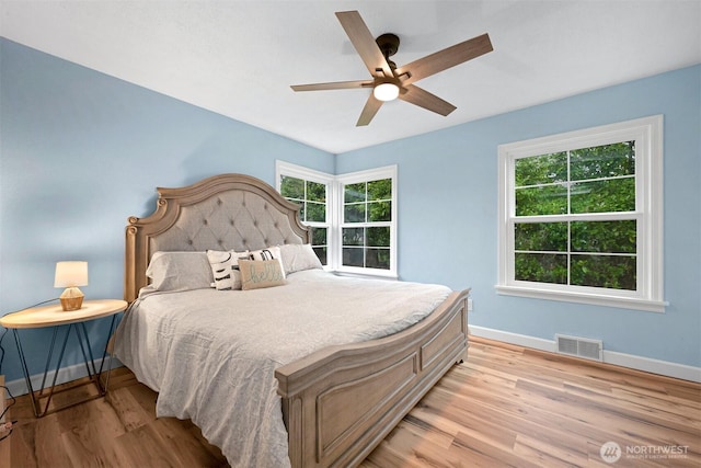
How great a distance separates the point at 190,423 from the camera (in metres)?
1.75

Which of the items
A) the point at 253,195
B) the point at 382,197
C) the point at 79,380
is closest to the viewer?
the point at 79,380

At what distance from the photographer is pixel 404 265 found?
12.6ft

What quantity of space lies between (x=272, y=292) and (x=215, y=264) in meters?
0.60

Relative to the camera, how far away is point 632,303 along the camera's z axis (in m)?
2.44

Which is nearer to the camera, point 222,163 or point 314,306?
point 314,306

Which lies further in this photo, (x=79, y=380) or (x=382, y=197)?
(x=382, y=197)

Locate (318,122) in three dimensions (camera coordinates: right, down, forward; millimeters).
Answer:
(-364, -1258, 3301)

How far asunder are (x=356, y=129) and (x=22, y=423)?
11.8ft

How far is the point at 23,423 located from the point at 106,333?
0.71 metres

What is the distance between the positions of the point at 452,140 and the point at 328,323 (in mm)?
2795

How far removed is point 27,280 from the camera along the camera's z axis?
6.69ft

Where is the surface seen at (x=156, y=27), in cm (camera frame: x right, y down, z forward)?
(-122, -129, 184)

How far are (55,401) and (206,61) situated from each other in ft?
8.44

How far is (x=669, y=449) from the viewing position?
1.56 m

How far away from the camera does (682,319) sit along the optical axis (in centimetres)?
228

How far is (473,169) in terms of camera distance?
10.8 feet

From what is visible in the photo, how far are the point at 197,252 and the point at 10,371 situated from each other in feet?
4.46

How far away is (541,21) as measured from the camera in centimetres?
176

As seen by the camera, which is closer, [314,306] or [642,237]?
[314,306]

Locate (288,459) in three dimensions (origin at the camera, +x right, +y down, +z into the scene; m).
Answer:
(-0.22, 0.81, 1.05)

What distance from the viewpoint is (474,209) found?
10.7ft

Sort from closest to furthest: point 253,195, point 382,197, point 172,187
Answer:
point 172,187 < point 253,195 < point 382,197
